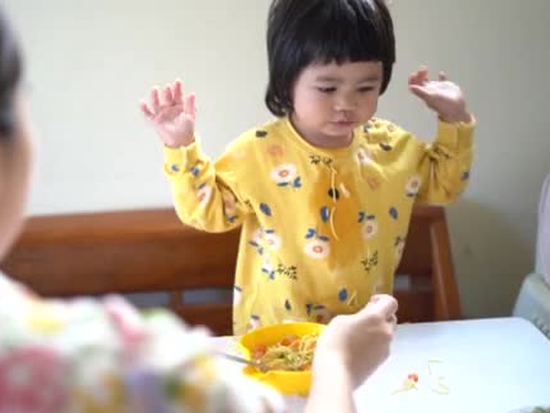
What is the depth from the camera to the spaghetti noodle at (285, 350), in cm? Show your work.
Edge pixels: (251, 359), (314, 353)
Real span across the view ~ 8.8 cm
Span in pixels = sqrt((314 - 251)**2 + (359 - 353)**2) = 63 px
Focal length ~ 760 px
Depth = focal length * real span / span in pixels = 760 * 8.8 / 63 = 106.2 cm
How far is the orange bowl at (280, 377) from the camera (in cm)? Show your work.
Edge pixels: (243, 334), (318, 334)
Real span across the view ~ 10.4 cm
Span in pixels = 318 - 243 = 75 px
Depth = focal length * real span / span in pixels = 760 * 10.4 / 75 = 105.4 cm
